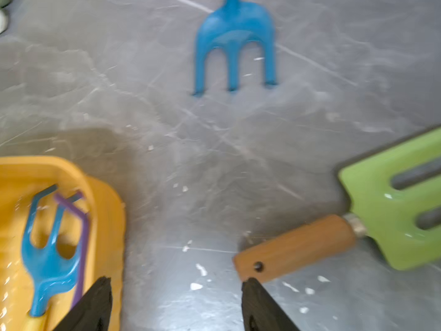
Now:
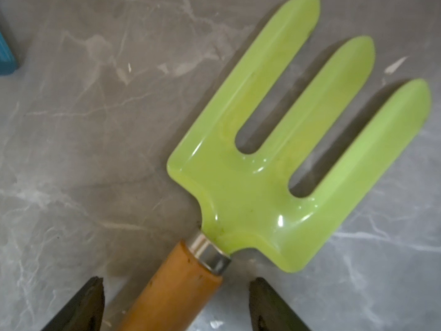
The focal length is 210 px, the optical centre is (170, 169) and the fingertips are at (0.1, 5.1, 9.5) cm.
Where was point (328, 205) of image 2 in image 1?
[435, 243]
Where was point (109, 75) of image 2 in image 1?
[322, 113]
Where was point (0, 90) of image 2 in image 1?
[255, 93]
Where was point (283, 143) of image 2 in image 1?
[418, 195]
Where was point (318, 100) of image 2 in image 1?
out of view
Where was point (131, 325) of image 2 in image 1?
[292, 237]
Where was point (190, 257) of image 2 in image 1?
[344, 220]
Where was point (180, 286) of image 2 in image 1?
[334, 230]
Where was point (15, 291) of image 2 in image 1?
[203, 194]
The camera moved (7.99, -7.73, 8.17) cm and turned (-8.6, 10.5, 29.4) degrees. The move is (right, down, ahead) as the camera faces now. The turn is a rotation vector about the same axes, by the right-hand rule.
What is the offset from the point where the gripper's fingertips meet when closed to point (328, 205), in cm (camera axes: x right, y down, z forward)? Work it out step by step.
In image 1: (435, 243)
Lens distortion: small
Corrected for the turn = (435, 243) rotated by (8.6, -10.5, -29.4) degrees = (350, 96)
Shift in y = 96 - 205 = -109 px
Pixels from centre = 96 - 169 = -73 px
Depth = (focal length * move down - pixels from centre * move ahead) / shift = (210 * (-7.73) - (-73) * 8.17) / (-109) = (-1623.3 - (-596.41)) / (-109) = -1026.89 / (-109) = 9.4 cm
Right of the camera = (x - centre x) * depth / focal length = (328 - 170) * 9.4 / 210 = 7.1 cm
Down from the camera = (y - centre y) * depth / focal length = (205 - 169) * 9.4 / 210 = 1.6 cm
Offset = (right, down, depth) - fingertips = (7.1, 1.6, 9.4) - (0.1, 5.1, 9.5) = (7.0, -3.5, -0.1) cm
Between the fingers? no
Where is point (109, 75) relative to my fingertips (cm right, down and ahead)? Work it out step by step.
In image 1: (322, 113)
Lens distortion: small
Corrected for the turn = (322, 113) rotated by (8.6, -10.5, -29.4) degrees = (228, 28)
Shift in x = 228 - 109 = 119 px
Pixels from centre = 228 - 170 = 58 px
Depth = (focal length * move right - pixels from centre * move ahead) / shift = (210 * 7.99 - 58 * 8.17) / 119 = (1677.9 - 473.86) / 119 = 1204.04 / 119 = 10.1 cm
Right of the camera: about -3.0 cm
Down from the camera: about -4.3 cm
Offset = (right, down, depth) - fingertips = (-3.0, -4.3, 10.1) - (0.1, 5.1, 9.5) = (-3.1, -9.4, 0.6) cm
Between the fingers? no
